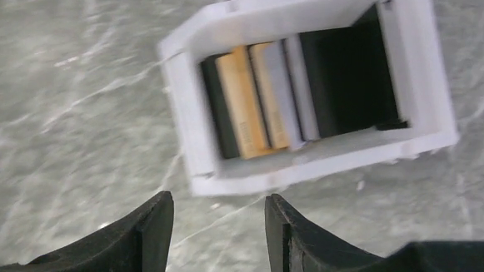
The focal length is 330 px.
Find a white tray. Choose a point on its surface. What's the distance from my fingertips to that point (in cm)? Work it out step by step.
Where the fingertips would meet: pixel (224, 196), depth: about 14.9 cm
White tray: pixel (291, 7), depth: about 21.3 cm
Ahead = object depth - fingertip depth = 21.3 - 14.9 = 6.4 cm
Right of the fingertips: about 4.3 cm
Down from the fingertips: about -11.6 cm
Straight-line distance = sqrt(ahead^2 + right^2 + down^2) = sqrt(6.4^2 + 4.3^2 + (-11.6)^2) = 13.9 cm
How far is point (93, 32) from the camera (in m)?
0.28
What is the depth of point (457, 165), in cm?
29.1
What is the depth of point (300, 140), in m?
0.27
